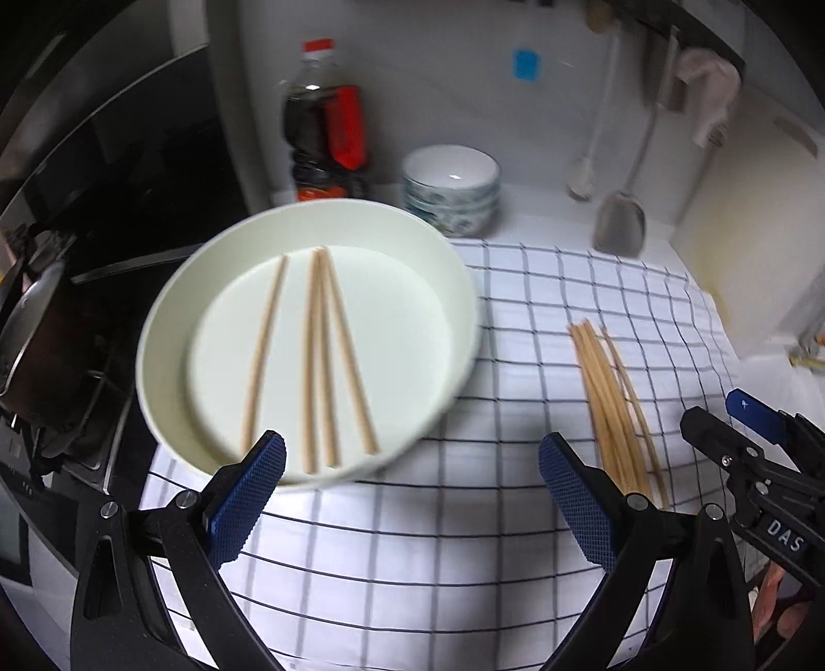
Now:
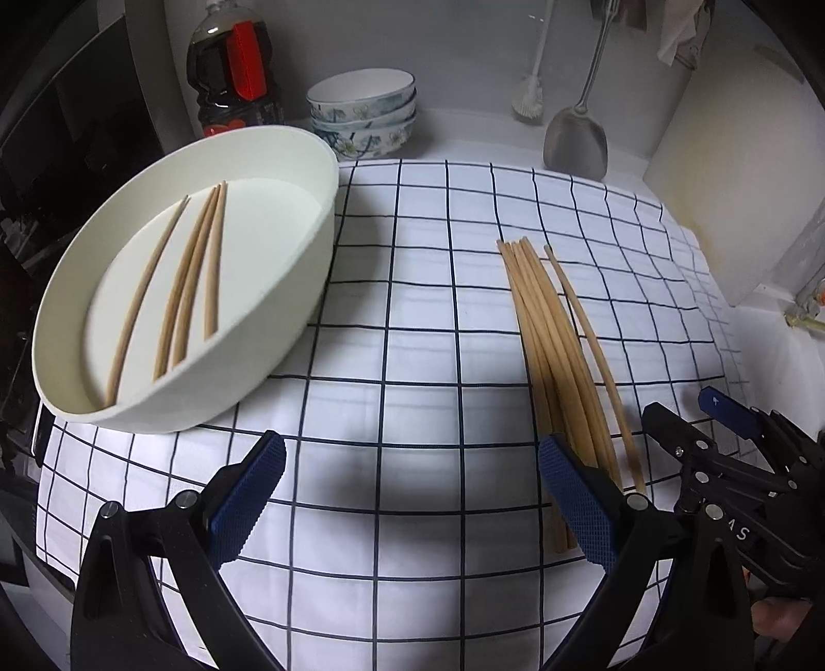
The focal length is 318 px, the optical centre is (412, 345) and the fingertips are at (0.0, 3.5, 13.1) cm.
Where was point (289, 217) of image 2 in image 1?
[404, 293]
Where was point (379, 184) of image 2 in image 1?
[470, 266]
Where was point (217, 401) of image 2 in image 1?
[372, 460]
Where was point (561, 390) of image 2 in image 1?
[615, 442]
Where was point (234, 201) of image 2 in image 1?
[342, 268]
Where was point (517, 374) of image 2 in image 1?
[587, 432]
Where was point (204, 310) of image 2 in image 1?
[347, 381]
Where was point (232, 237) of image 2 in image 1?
[353, 307]
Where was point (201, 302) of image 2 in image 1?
[340, 370]
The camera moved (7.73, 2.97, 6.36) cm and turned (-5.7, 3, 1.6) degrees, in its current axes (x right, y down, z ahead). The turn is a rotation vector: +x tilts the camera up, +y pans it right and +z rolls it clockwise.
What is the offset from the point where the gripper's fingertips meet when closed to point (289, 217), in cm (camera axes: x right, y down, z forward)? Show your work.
Match in image 1: (404, 293)
Lens distortion: too large to triangulate
Estimated depth ~ 23.2 cm
Right of the camera ~ -10.2 cm
Down from the camera ~ -10.5 cm
From the fingertips = (right, down, depth) - fingertips = (-10.2, -10.5, 23.2) - (0.0, 3.5, 13.1) = (-10.2, -14.0, 10.1) cm
Between the fingers? no
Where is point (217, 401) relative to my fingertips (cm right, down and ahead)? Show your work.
Match in image 1: (372, 460)
Lens distortion: too large to triangulate
Estimated depth ~ 14.8 cm
Right of the camera ~ -10.7 cm
Down from the camera ~ 3.1 cm
From the fingertips = (right, down, depth) - fingertips = (-10.7, 3.1, 14.8) - (0.0, 3.5, 13.1) = (-10.7, -0.4, 1.7) cm
Between the fingers? no
